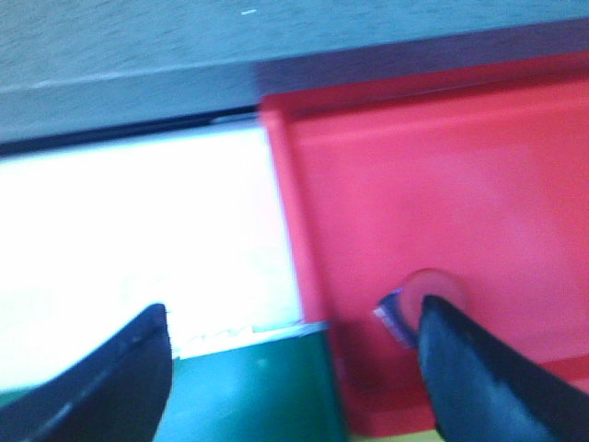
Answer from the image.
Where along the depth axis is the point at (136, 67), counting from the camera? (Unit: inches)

10.6 in

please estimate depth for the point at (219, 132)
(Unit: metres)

0.362 m

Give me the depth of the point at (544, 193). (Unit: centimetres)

33.8 cm

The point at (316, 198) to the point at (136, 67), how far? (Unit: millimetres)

151 mm

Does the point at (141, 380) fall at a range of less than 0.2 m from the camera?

yes

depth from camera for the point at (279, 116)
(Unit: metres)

0.331 m

